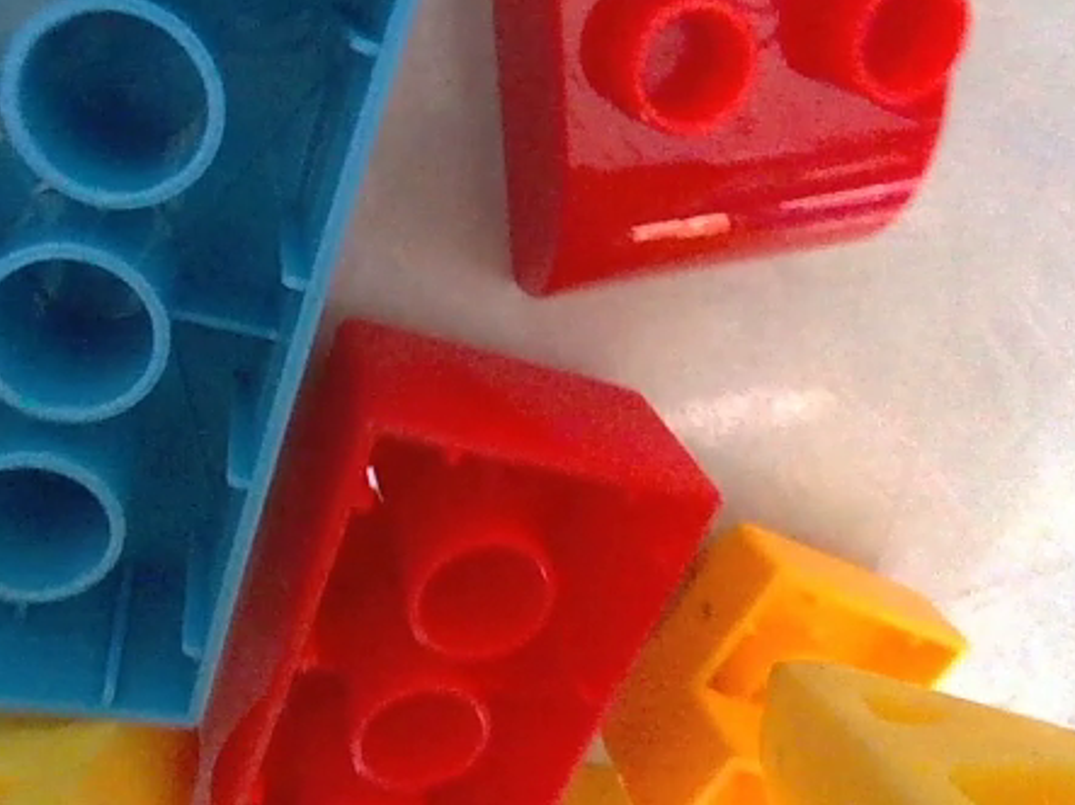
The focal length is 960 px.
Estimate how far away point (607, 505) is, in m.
0.082
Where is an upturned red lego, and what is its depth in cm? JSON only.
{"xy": [440, 663], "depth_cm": 8.5}
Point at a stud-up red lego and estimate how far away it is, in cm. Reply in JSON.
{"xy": [753, 10], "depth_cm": 6.7}
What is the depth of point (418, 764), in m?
0.089
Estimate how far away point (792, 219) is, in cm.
7.8
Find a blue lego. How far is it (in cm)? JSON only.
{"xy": [76, 250], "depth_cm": 6.6}
